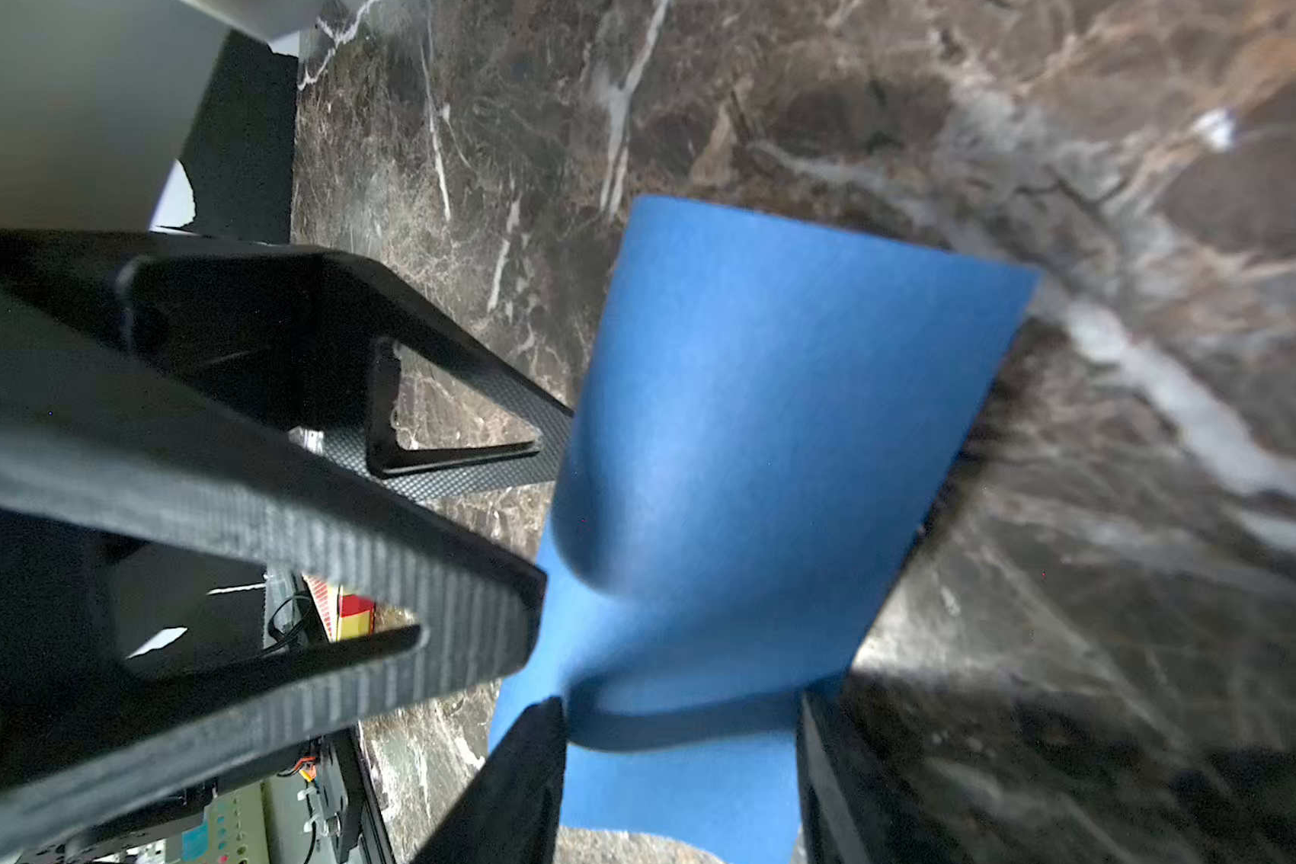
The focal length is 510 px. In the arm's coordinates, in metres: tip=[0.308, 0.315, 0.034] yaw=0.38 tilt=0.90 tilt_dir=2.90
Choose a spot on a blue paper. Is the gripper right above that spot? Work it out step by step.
Blue paper: pixel (754, 602)
Going straight down, the gripper lands at: (677, 722)
Error right in the picture ≈ 0.015 m
Error up in the picture ≈ 0.024 m
Picture right, in the arm's axes = (cos(yaw), sin(yaw)) = (cos(0.38), sin(0.38)) = (0.929, 0.371)
Picture up, in the arm's axes = (-sin(yaw), cos(yaw)) = (-0.371, 0.929)
Move = error right × picture right + error up × picture up = 0.015 × (0.929, 0.371) + 0.024 × (-0.371, 0.929) = (0.005, 0.028) m
Target = tip + move = (0.308, 0.315) + (0.005, 0.028) = (0.313, 0.343) m
Distance to move = √(0.005² + 0.028²) = 0.028 m
Lined up (within 0.02 m)? 0.028 ≥ 0.02, so no
